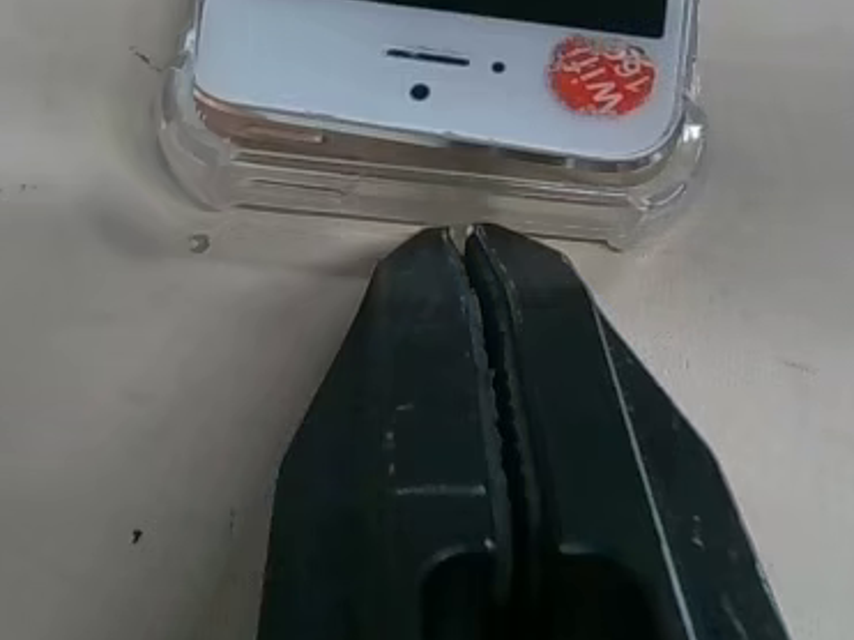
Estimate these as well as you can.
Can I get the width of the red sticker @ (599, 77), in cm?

roughly 1.2 cm

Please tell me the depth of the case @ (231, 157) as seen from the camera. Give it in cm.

roughly 10.2 cm

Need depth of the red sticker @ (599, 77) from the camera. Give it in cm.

roughly 10.1 cm

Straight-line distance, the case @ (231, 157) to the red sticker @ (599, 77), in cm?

roughly 4.2 cm

